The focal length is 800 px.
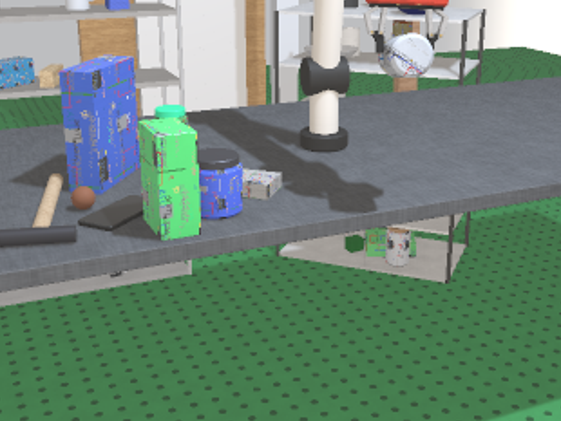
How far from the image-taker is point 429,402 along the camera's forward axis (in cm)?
194.8

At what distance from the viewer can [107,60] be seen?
1.47m

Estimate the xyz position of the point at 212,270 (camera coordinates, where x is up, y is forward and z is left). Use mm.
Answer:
(-197, 2670, 224)

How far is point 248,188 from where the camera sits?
1.41 meters

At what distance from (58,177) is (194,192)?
0.35m

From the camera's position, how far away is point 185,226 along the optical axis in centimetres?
124.1

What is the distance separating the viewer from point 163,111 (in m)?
1.53

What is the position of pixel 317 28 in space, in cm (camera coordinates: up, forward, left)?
(36.9, 160.0, -7.5)

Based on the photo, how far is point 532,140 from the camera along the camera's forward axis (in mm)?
1766

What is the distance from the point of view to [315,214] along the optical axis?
4.389 ft

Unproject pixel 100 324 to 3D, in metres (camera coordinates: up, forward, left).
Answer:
(-0.326, 2.330, 0.515)

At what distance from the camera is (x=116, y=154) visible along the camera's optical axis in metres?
1.48

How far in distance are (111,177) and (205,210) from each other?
253 mm

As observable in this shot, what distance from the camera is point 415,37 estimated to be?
3.940 ft
